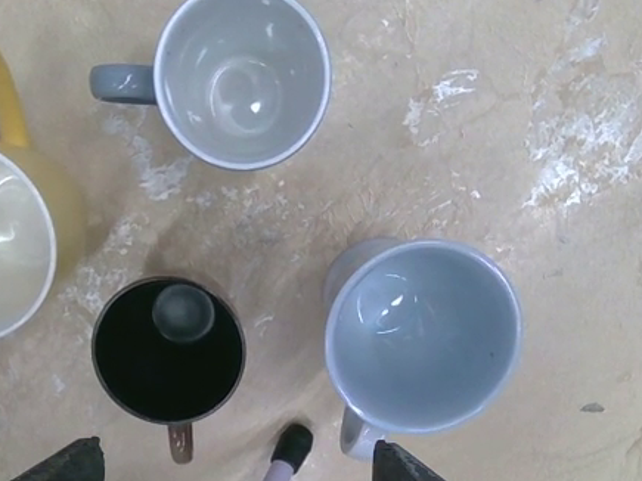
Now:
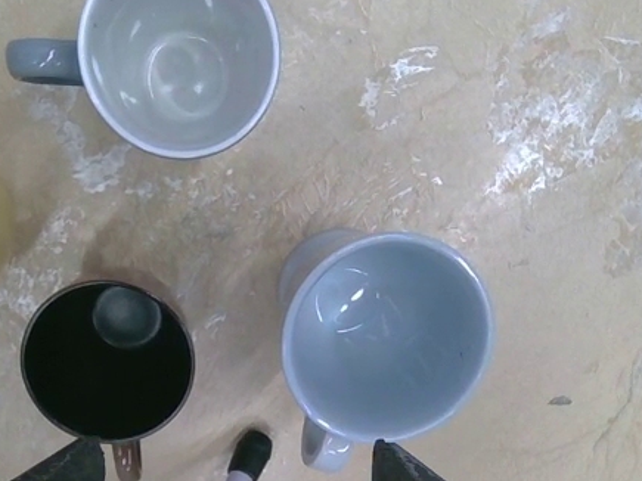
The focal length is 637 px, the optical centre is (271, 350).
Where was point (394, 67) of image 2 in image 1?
[437, 88]
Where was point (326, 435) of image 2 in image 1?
[364, 426]
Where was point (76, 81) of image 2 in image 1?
[148, 101]
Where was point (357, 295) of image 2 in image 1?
[398, 301]
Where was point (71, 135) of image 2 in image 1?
[140, 148]
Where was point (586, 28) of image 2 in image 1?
[622, 52]
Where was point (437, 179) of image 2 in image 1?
[475, 192]
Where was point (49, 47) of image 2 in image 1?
[127, 72]
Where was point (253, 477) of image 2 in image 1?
[294, 467]
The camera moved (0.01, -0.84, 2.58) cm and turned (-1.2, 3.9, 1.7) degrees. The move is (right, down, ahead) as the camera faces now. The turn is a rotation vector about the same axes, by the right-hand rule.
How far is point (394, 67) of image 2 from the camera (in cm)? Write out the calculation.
Match in image 1: (437, 88)
Lens distortion: small
Without the rotation = (437, 88) rotated by (1.2, -3.9, -1.7) degrees = (385, 72)
Disparity in x = 385 - 394 = -9 px, too small to triangulate
Depth by eye ~ 30.8 cm
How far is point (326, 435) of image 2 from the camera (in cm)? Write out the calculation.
Match in image 1: (364, 426)
Lens distortion: small
Without the rotation = (364, 426) rotated by (1.2, -3.9, -1.7) degrees = (322, 410)
Disparity in y = 410 - 435 = -25 px
Pixels from centre = 410 - 350 = 60 px
Depth = (focal length * move down - pixels from centre * move ahead) / disparity = (637 * (-0.84) - 60 * 2.58) / (-25) = (-535.08 - 154.8) / (-25) = -689.88 / (-25) = 27.6 cm
